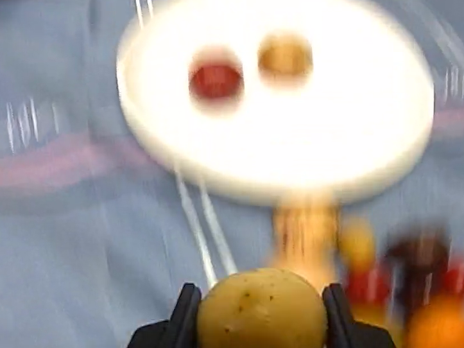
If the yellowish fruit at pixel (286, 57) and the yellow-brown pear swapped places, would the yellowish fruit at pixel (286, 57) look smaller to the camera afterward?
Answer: no
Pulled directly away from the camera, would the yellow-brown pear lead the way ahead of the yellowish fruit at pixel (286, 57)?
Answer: no
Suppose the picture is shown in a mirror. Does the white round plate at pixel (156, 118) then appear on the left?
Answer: no
